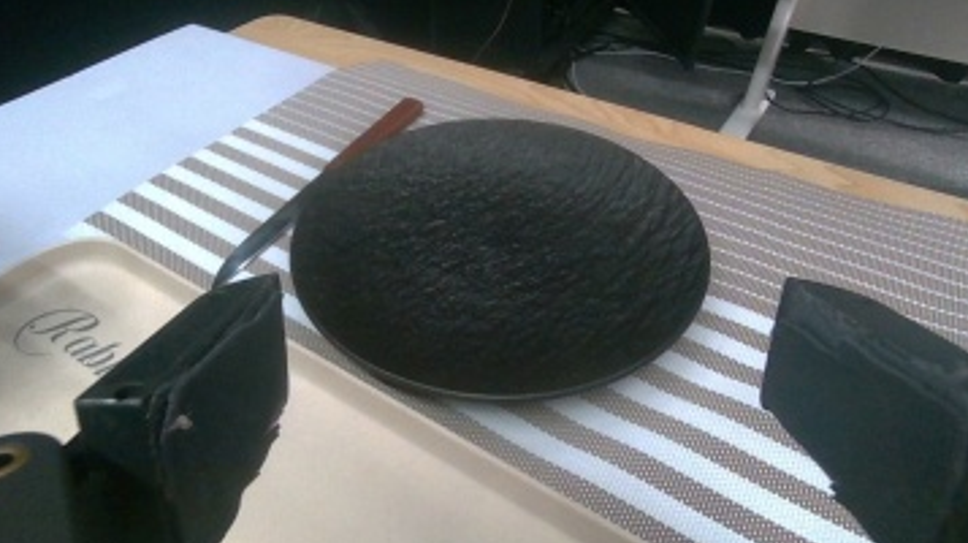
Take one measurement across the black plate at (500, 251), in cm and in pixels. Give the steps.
Real size: about 20.3 cm
Edge pixels: (291, 259), (709, 259)
Size in pixels = 709 - 291 = 418 px
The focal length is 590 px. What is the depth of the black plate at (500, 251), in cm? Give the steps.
Depth = focal length * real size / size in pixels = 590 * 20.3 / 418 = 28.7 cm
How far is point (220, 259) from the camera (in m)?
0.32
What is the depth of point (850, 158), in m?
1.48
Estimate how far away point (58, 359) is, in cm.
27.2
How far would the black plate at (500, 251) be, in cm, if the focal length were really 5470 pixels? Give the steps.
Depth = focal length * real size / size in pixels = 5470 * 20.3 / 418 = 265.6 cm
